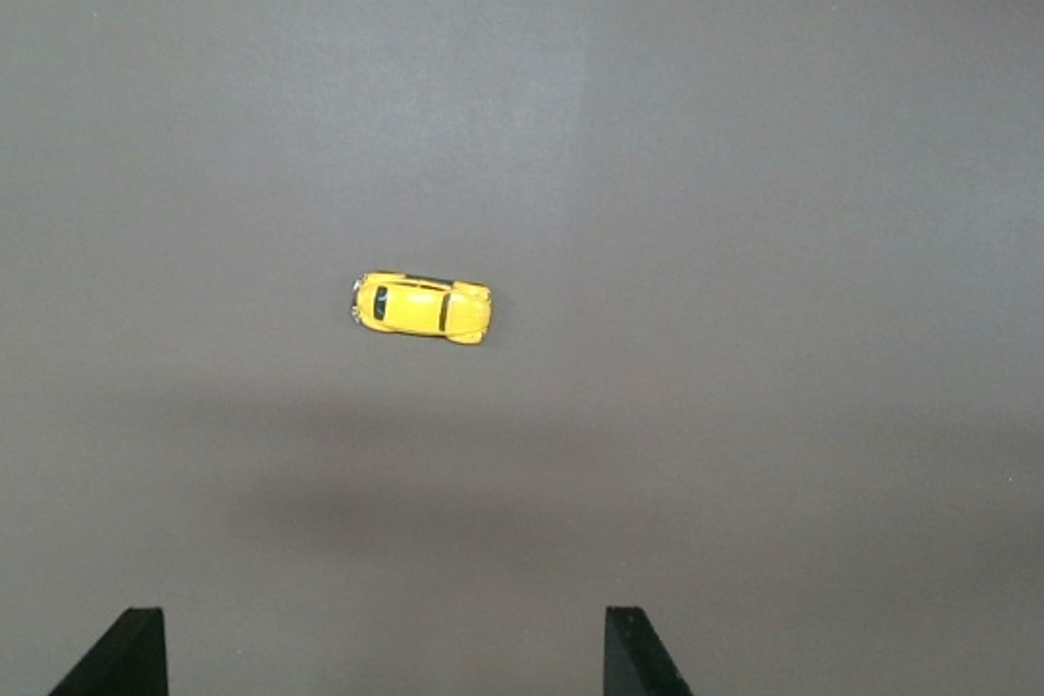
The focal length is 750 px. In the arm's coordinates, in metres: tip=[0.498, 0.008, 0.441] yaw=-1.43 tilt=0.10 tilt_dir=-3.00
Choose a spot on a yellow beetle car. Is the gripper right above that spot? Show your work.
Yellow beetle car: at (420, 309)
Spot straight below the gripper: (419, 321)
Error right in the image ≈ 0.001 m
Error up in the image ≈ 0.009 m
Image right, in the arm's axes = (cos(yaw), sin(yaw)) = (cos(-1.43), sin(-1.43)) = (0.140, -0.990)
Image up, in the arm's axes = (-sin(yaw), cos(yaw)) = (0.990, 0.140)
Move = error right × image right + error up × image up = 0.001 × (0.140, -0.990) + 0.009 × (0.990, 0.140) = (0.009, 0.000) m
Target = tip + move = (0.498, 0.008) + (0.009, 0.000) = (0.507, 0.008) m
Distance to move = √(0.009² + 0.000²) = 0.009 m
Lined up (within 0.02 m)? 0.009 < 0.02, so yes
